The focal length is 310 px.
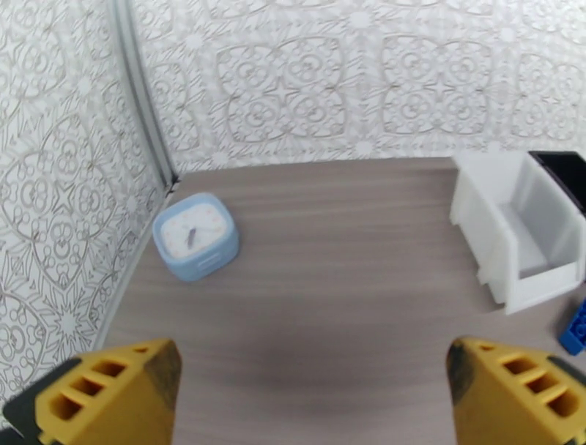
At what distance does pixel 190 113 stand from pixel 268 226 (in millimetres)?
251

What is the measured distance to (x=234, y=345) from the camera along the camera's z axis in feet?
0.837

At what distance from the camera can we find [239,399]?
8.40 inches

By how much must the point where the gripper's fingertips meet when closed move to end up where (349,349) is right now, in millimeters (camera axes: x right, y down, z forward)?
(36, 68, 153)

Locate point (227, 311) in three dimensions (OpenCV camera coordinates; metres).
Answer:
(-0.076, 0.096, 0.284)

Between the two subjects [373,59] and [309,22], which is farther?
[373,59]

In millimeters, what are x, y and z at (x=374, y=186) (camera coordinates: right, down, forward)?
(96, -38, 418)

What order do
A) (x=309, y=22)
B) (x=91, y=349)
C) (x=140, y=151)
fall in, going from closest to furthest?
(x=91, y=349), (x=309, y=22), (x=140, y=151)

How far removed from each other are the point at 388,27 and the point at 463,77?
0.458 ft

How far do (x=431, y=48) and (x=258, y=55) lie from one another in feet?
0.840

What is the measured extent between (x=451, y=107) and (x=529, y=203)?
0.660 ft

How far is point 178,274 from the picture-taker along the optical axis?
30.6cm

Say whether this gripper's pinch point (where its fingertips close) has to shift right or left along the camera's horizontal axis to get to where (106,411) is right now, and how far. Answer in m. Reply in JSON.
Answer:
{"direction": "left", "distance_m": 0.050}

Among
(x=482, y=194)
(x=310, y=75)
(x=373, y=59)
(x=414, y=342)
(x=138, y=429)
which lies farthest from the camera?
(x=310, y=75)

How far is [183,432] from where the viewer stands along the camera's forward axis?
186 millimetres

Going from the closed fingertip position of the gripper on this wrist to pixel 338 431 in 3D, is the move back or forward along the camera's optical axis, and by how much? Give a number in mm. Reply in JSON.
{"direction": "forward", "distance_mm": 97}

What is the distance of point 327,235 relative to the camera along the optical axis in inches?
13.92

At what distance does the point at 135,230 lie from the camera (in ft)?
1.435

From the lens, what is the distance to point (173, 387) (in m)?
0.085

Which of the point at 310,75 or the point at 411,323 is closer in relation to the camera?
the point at 411,323

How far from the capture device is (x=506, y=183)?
332 millimetres

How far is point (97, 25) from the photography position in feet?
0.971

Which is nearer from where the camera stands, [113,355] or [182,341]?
[113,355]

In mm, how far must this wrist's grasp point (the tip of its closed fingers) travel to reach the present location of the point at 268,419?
161

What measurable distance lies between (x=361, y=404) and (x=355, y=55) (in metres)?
0.424

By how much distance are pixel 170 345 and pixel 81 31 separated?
43.3cm

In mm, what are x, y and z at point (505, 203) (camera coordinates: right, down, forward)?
(273, -13, 351)
